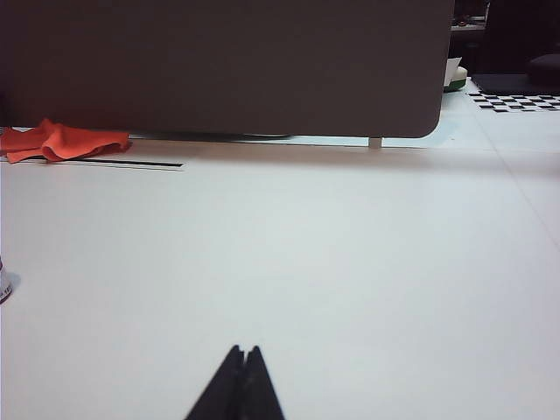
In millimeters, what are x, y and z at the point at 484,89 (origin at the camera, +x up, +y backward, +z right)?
(322, -1080, 538)

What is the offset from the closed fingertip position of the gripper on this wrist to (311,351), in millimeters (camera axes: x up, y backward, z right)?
(-73, -212, 30)

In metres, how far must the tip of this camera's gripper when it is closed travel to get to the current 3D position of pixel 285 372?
0.213

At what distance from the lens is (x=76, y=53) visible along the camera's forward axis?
0.749 m

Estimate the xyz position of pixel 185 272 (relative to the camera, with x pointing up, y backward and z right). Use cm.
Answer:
(-6.5, -40.7, -10.1)

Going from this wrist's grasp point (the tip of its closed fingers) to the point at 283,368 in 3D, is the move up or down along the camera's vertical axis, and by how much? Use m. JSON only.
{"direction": "down", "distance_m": 0.081}

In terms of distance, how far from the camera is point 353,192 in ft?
1.834

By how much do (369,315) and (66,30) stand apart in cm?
74.0

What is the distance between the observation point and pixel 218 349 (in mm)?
314

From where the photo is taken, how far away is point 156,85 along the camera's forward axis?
0.746 meters

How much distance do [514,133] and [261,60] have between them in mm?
492

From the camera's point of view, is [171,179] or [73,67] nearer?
[171,179]

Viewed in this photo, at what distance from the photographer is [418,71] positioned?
2.067 ft

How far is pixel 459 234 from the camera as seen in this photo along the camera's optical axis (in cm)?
44.8

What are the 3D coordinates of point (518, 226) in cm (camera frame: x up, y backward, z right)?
(-2.0, -45.8, 26.7)

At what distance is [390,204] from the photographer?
1.710ft

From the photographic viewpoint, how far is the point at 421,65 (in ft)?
2.052

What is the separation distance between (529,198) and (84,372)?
0.535 m

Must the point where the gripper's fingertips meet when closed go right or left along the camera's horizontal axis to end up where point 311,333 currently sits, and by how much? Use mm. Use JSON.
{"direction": "right", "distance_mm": 30}

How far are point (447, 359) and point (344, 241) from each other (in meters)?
0.175

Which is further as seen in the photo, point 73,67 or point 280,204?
point 73,67

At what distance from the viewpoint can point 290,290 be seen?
0.373m

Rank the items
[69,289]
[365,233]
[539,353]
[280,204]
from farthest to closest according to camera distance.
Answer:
[280,204], [365,233], [69,289], [539,353]

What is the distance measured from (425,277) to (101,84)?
2.285 ft

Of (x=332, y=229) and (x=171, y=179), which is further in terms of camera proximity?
(x=171, y=179)

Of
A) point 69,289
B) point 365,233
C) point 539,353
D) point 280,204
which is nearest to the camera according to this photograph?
point 539,353

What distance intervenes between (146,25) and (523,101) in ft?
2.826
